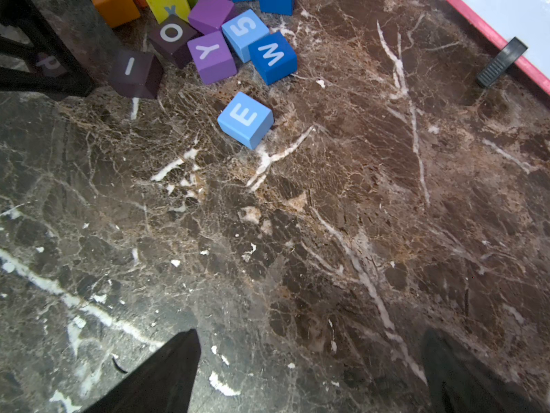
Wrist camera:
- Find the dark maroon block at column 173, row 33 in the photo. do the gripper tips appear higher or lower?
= lower
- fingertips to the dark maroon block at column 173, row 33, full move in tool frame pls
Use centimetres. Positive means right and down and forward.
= -11.2, -12.6, 16.8
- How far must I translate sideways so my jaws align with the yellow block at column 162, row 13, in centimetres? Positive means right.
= -12.3
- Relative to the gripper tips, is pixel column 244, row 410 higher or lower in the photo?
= lower
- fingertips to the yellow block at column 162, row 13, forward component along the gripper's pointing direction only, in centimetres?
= 17.9
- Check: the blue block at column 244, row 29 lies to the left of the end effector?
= yes
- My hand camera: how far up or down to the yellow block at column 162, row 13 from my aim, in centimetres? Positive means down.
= -14.0
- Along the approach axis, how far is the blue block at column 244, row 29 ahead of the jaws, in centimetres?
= 17.4
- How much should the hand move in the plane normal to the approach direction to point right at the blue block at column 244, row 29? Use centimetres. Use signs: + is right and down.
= -5.4, -12.9
